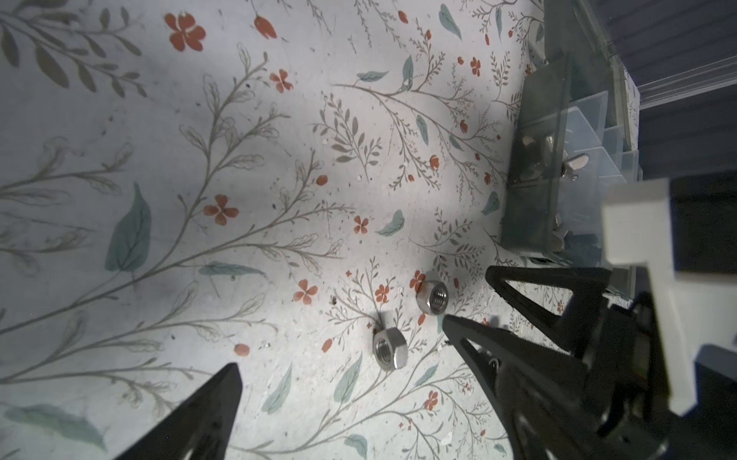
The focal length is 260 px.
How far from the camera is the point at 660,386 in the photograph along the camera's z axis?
0.12 m

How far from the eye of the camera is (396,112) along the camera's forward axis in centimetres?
19.4

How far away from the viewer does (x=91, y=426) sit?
0.10 m

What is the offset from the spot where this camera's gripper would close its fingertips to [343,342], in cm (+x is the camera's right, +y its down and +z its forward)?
(-1.6, 1.8, 7.6)

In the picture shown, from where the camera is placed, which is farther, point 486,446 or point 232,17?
point 486,446

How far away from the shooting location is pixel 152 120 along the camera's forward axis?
116mm

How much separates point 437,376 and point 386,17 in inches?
10.50

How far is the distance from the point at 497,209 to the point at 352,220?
0.574 feet

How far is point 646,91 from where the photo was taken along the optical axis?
606mm

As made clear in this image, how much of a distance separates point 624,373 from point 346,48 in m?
0.23

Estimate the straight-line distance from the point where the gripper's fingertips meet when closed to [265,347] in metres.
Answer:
0.07

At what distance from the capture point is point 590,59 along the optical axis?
0.41 m

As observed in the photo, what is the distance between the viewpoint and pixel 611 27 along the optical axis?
48.6 centimetres

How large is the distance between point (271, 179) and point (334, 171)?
0.130 ft

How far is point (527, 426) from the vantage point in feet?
0.26

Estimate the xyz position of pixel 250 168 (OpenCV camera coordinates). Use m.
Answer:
(-0.063, -0.031, 0.138)

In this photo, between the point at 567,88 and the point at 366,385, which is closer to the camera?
the point at 366,385

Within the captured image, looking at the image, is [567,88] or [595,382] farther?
[567,88]

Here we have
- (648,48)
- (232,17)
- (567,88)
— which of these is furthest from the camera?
(648,48)

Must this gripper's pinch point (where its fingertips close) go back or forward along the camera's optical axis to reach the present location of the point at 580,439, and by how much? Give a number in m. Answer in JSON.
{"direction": "back", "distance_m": 0.032}

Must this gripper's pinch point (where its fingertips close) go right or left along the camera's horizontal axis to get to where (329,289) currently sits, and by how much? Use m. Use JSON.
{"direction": "left", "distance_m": 0.024}

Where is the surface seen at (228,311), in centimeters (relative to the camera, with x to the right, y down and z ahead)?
(-7.2, 3.9, 13.3)

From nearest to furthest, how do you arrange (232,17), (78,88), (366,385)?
(78,88)
(232,17)
(366,385)

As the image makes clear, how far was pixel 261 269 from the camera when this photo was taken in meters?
0.14

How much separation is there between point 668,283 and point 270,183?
0.610 ft

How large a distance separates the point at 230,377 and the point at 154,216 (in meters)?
0.08

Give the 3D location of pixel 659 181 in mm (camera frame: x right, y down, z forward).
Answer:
(118, -19, 105)
